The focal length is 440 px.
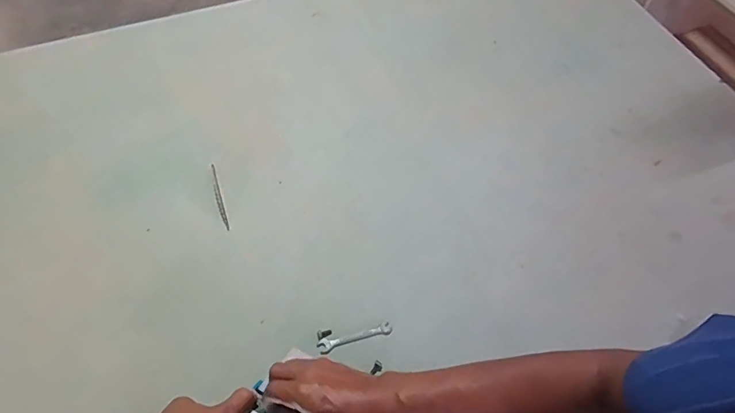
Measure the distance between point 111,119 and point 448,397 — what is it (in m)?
0.801

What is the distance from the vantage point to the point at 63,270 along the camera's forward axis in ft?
2.227

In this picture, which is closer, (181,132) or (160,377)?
(160,377)

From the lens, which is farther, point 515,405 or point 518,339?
point 518,339

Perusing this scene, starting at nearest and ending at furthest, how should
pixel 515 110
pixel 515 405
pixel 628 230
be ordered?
pixel 515 405 < pixel 628 230 < pixel 515 110

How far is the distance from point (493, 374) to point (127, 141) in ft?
2.394

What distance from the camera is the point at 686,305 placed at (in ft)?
2.375

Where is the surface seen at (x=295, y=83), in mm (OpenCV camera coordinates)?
(-164, -280, 1005)

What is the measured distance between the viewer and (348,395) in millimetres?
478

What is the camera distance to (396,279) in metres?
0.742

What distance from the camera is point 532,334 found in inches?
27.91

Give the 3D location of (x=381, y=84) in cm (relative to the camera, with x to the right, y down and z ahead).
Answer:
(3.0, -27.1, 98.7)

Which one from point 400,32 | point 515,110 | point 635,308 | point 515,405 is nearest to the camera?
point 515,405

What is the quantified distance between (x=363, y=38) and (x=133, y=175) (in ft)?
1.972

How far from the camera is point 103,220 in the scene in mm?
708

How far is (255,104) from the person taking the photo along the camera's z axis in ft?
3.118

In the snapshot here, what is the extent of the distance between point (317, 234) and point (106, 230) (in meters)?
0.336

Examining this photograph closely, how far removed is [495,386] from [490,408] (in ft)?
0.074

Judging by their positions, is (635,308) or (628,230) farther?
(628,230)

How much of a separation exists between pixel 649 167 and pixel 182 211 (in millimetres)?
881

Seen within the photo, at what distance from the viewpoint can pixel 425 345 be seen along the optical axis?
0.685 meters

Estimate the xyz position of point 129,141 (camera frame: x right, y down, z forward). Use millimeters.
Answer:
(-437, -120, 812)

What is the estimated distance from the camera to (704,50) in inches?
80.28
